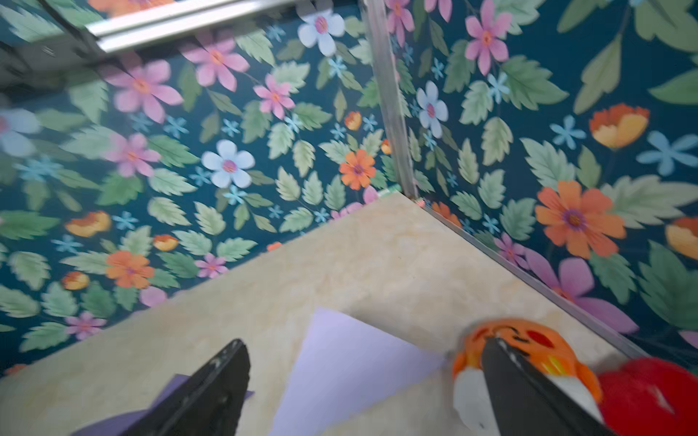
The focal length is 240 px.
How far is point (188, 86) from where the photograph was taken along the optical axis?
0.395 metres

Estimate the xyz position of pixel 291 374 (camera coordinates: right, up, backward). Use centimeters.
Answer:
(-8.3, -18.2, -29.4)

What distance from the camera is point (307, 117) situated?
472 millimetres

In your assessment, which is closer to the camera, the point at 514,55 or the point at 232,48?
the point at 514,55

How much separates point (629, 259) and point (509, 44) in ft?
0.794

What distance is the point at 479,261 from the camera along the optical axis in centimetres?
35.8

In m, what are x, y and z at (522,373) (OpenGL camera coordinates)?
(0.049, -0.046, -0.074)

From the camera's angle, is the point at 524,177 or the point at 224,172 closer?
the point at 524,177

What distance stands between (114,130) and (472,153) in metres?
0.565

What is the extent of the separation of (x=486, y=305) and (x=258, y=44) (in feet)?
1.634

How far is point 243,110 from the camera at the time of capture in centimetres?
43.3

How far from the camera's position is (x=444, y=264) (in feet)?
1.223

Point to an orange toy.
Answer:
(517, 343)

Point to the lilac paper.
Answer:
(350,369)

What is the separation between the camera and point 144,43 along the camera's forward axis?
1.117 ft

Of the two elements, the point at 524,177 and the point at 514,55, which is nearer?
the point at 514,55

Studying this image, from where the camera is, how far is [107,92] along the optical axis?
367 millimetres

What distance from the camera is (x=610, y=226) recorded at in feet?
0.809

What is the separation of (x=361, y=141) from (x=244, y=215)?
0.942 feet
